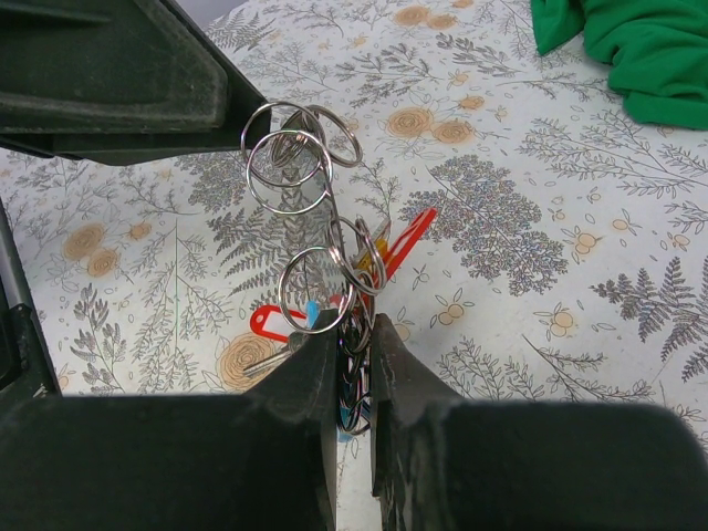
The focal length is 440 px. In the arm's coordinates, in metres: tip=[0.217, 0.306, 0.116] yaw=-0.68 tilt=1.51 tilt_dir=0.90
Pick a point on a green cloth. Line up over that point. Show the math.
Green cloth: at (653, 41)
Where the gripper would land: (355, 324)
Offset right in the picture ~ 0.197 m
Offset up in the picture ~ 0.231 m
Picture right, in the arm's axes = (cos(yaw), sin(yaw)) = (cos(-0.68), sin(-0.68)) = (0.778, -0.629)
Picture up, in the arm's axes = (-sin(yaw), cos(yaw)) = (0.629, 0.778)
Move = offset right * picture right + offset up * picture up = 0.197 * (0.778, -0.629) + 0.231 * (0.629, 0.778) = (0.299, 0.056) m
New position = tip + move = (0.217, 0.306) + (0.299, 0.056) = (0.516, 0.362) m
Length of the move = sqrt(0.299**2 + 0.056**2) = 0.304 m
Lined up already (within 0.02 m)? 0.304 >= 0.02, so no
